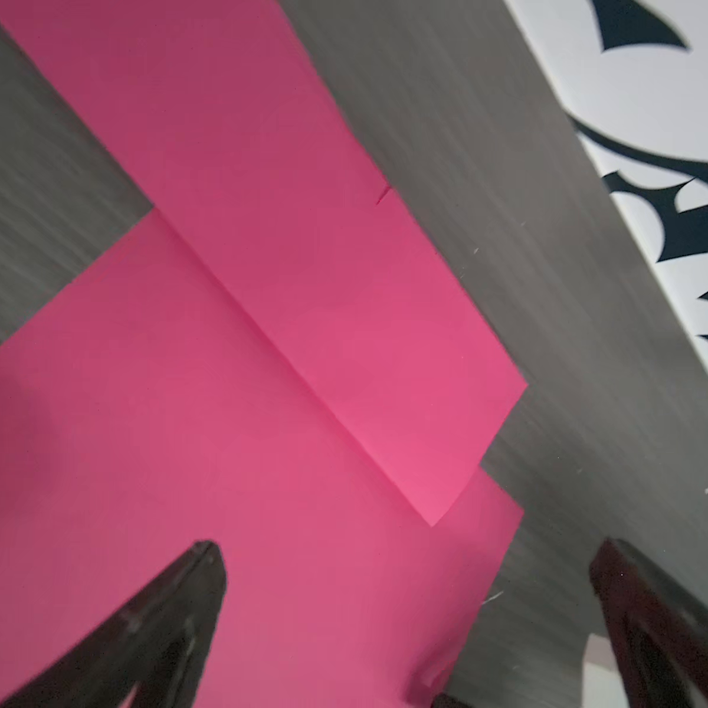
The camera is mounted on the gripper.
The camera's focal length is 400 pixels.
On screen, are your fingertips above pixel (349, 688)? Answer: Yes.
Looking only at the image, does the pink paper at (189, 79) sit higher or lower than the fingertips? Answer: Higher.
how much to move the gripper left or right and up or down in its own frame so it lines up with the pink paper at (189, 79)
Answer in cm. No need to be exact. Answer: Left by 10 cm / up by 11 cm.
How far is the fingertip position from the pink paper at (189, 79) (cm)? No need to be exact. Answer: 21 cm.
